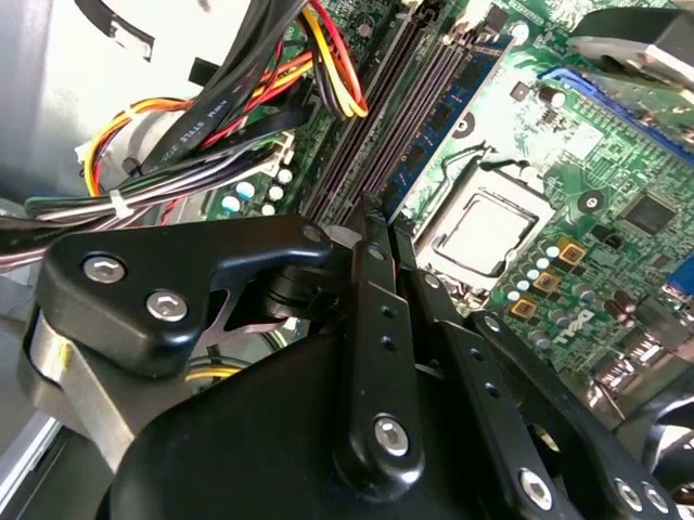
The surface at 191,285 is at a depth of 3 inches.
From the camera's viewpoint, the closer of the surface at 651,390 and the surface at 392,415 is the surface at 392,415.
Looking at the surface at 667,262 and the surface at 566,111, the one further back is the surface at 667,262.
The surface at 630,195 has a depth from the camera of 8 inches.
